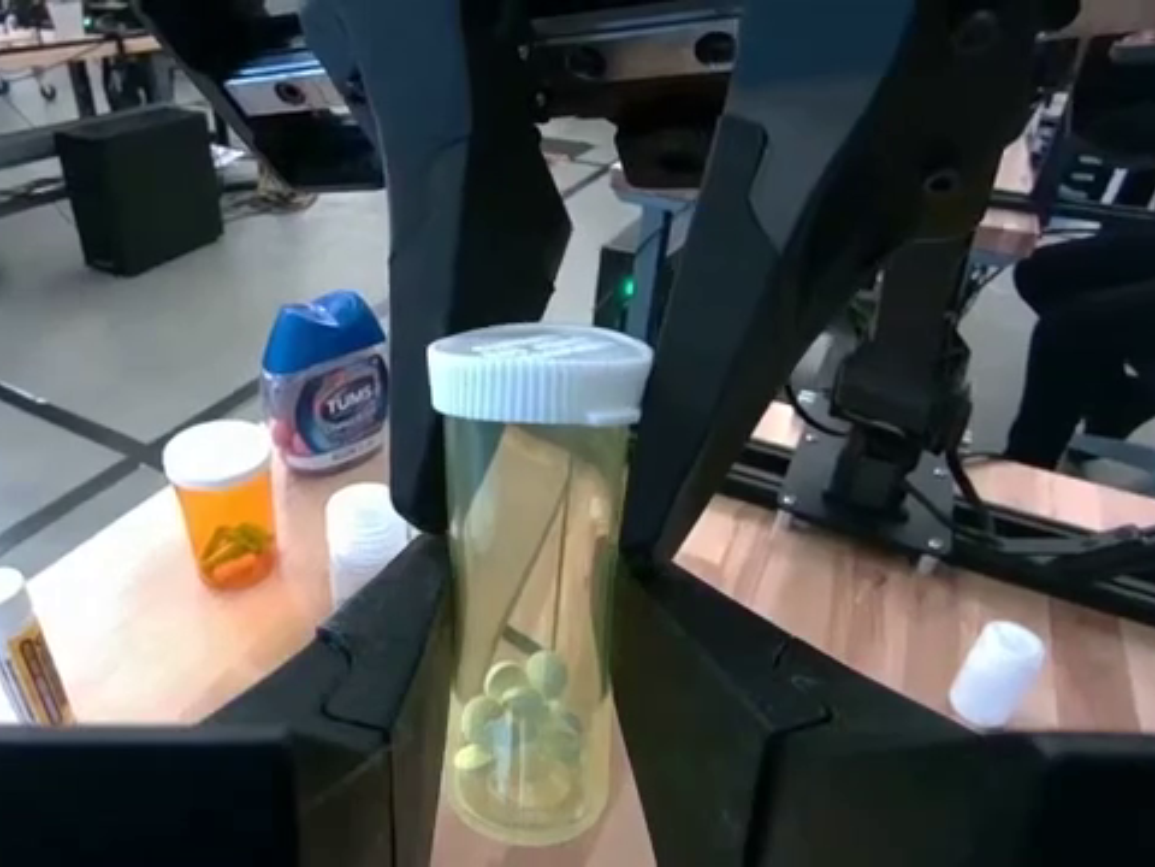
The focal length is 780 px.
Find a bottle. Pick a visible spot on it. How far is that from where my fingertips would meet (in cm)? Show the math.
Where the fingertips would meet: pixel (541, 576), depth ≈ 11.0 cm
Bottle: pixel (328, 352), depth ≈ 40.1 cm
Ahead = object depth - fingertip depth = 40.1 - 11.0 = 29.1 cm
Right of the fingertips ≈ -8.2 cm
Down from the fingertips ≈ -6.4 cm
Straight-line distance = √(ahead² + right² + down²) = √(29.1² + (-8.2)² + (-6.4)²) = 30.9 cm
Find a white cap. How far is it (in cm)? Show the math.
Position in the image: (516, 374)
Edges: (428, 370), (645, 377)
Apparent span = √((645 - 428)² + (377 - 370)²) = 217 px
True span ≈ 2.6 cm
Depth = focal length · true span / apparent span = 780 · 2.6 / 217 = 9.3 cm
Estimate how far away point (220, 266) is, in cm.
328.2
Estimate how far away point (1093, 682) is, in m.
0.51
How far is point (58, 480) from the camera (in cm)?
203.6
